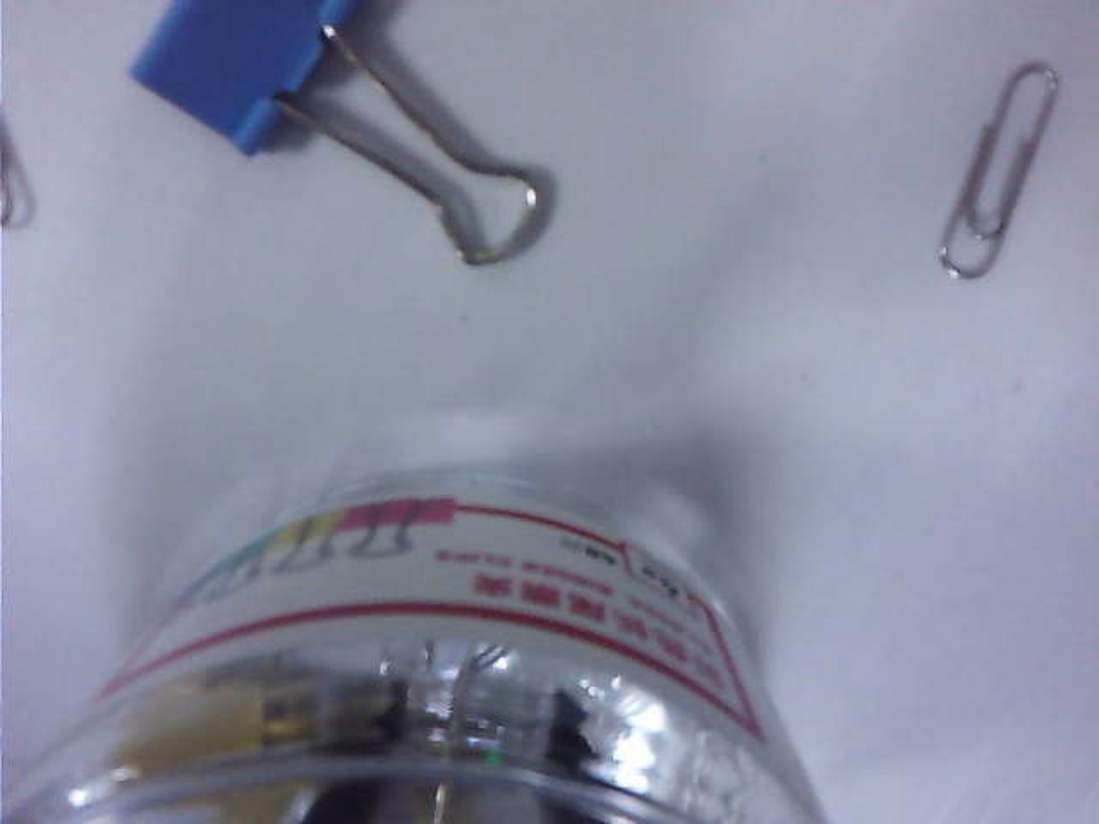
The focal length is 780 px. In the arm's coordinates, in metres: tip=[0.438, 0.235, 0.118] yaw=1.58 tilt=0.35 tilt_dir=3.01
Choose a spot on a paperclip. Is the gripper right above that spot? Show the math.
Paperclip: pixel (986, 227)
Where the gripper would land: (486, 713)
Gap right in the picture ≈ 0.067 m
Gap up in the picture ≈ 0.059 m
Picture right, in the arm's axes = (cos(yaw), sin(yaw)) = (cos(1.58), sin(1.58)) = (-0.009, 1.000)
Picture up, in the arm's axes = (-sin(yaw), cos(yaw)) = (-1.000, -0.009)
Move = gap right * picture right + gap up * picture up = 0.067 * (-0.009, 1.000) + 0.059 * (-1.000, -0.009) = (-0.060, 0.066) m
Goal = tip + move = (0.438, 0.235) + (-0.060, 0.066) = (0.378, 0.301) m
Distance to move = sqrt((-0.060)^2 + 0.066^2) = 0.089 m
Lined up (within 0.02 m)? 0.089 >= 0.02, so no
